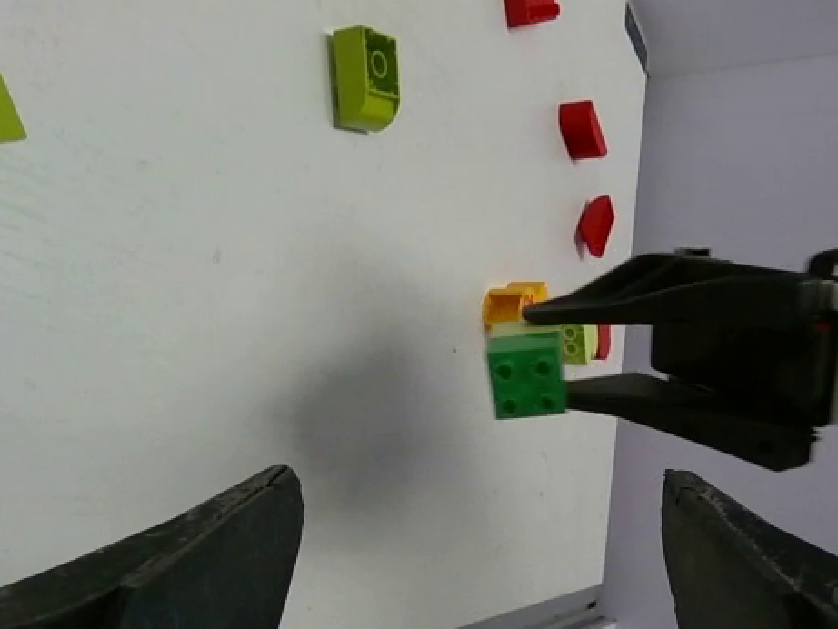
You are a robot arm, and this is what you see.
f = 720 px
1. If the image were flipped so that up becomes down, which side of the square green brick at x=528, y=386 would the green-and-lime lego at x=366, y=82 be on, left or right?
Left
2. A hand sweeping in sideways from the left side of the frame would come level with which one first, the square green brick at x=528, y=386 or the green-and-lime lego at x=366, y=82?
The green-and-lime lego
